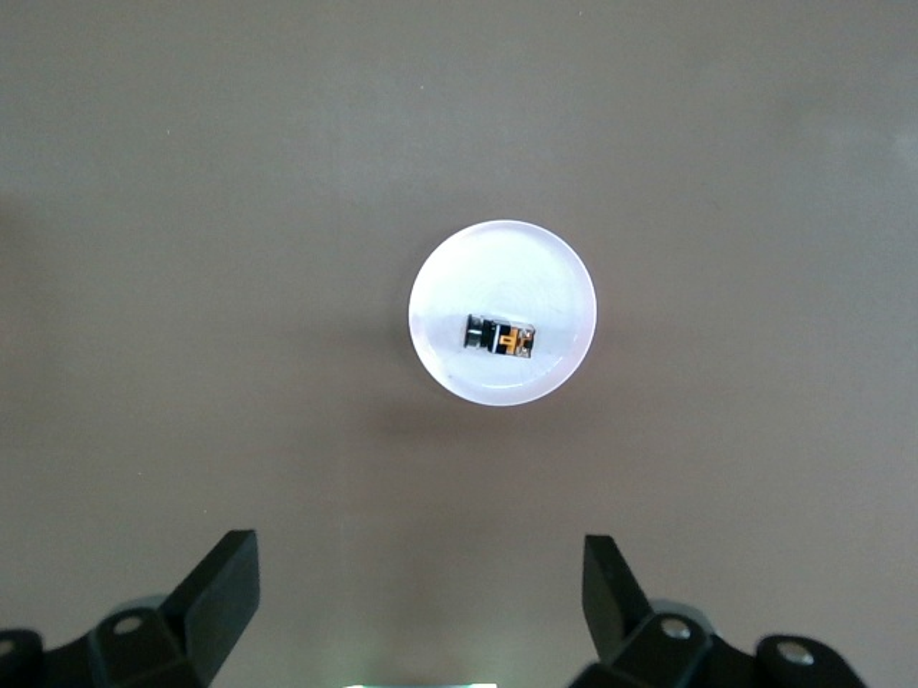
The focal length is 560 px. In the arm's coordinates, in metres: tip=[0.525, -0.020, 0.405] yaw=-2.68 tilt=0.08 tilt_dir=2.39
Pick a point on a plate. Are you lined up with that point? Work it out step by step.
Plate: at (502, 261)
Going straight down, the gripper lands at: (436, 330)
Gap right in the image ≈ 0.066 m
Gap up in the image ≈ 0.068 m
Image right, in the arm's axes = (cos(yaw), sin(yaw)) = (cos(-2.68), sin(-2.68)) = (-0.895, -0.445)
Image up, in the arm's axes = (-sin(yaw), cos(yaw)) = (0.445, -0.895)
Move = gap right × image right + gap up × image up = 0.066 × (-0.895, -0.445) + 0.068 × (0.445, -0.895) = (-0.029, -0.090) m
Goal = tip + move = (0.525, -0.020) + (-0.029, -0.090) = (0.496, -0.110) m
Distance to move = √((-0.029)² + (-0.090)²) = 0.095 m
Lined up (within 0.02 m)? 0.095 ≥ 0.02, so no
